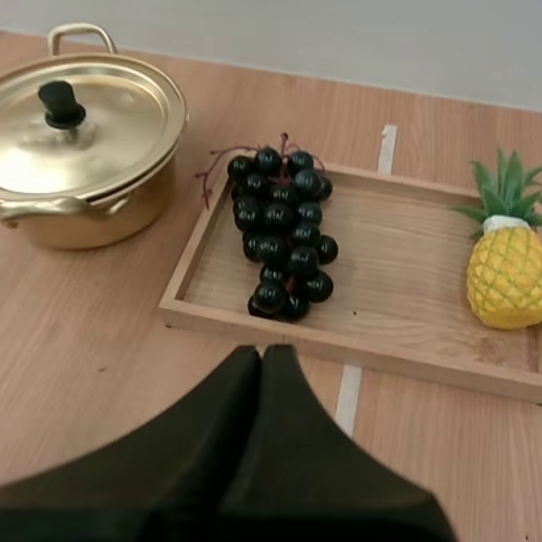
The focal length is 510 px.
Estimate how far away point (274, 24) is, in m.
0.50
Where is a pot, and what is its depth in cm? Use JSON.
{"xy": [64, 146], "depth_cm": 35.3}
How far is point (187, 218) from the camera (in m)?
0.41
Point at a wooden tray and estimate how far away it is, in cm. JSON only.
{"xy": [395, 316], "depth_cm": 35.7}
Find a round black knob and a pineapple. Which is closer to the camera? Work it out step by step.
Round black knob: pixel (64, 113), depth ≈ 35.7 cm
Pineapple: pixel (513, 278), depth ≈ 31.5 cm
Depths: 31.5 < 35.7
Closer to the camera: pineapple
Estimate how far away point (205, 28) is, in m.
0.52
